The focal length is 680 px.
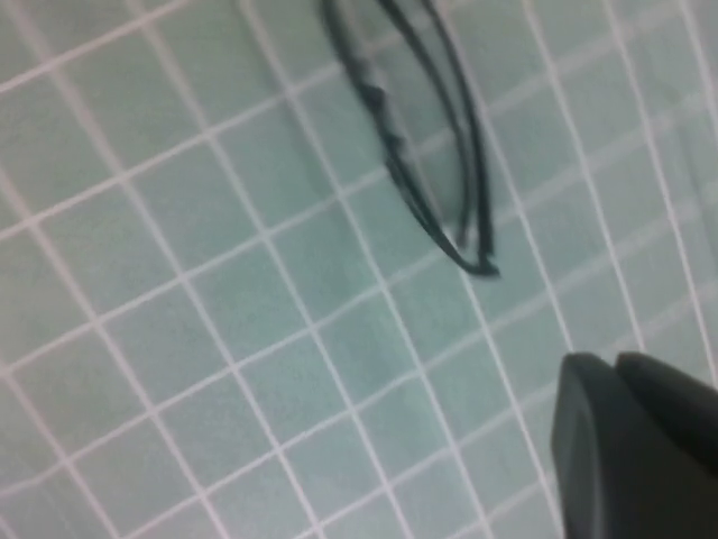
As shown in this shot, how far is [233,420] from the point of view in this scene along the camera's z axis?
311 millimetres

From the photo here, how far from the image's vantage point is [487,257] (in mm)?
336

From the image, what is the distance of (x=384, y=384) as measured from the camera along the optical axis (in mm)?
332

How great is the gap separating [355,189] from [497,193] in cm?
7.3

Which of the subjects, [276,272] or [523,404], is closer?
[276,272]

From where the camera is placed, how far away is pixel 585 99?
337 mm

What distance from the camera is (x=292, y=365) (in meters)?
0.315

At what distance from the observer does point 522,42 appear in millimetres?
320

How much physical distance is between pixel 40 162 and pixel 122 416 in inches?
4.33

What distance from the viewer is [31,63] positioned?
256 mm

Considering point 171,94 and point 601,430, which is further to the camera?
point 171,94

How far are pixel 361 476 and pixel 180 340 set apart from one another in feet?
0.378

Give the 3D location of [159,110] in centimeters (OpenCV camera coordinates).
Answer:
(-7.9, -6.9, 27.4)

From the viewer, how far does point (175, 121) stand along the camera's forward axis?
0.908ft

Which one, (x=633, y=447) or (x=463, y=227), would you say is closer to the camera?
(x=633, y=447)

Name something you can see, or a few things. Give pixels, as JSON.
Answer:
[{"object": "glasses", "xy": [393, 152]}]

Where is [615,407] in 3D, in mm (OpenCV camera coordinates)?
(36, 17, 95)

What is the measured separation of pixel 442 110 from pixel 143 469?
21.0 centimetres
